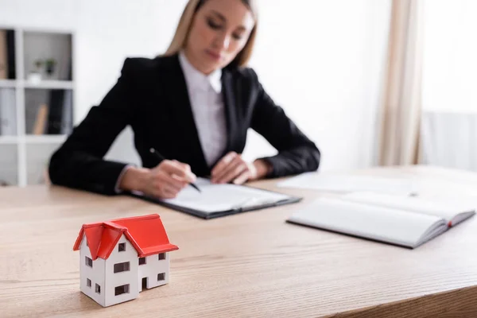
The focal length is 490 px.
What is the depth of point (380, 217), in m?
0.918
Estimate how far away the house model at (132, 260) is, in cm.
53.1
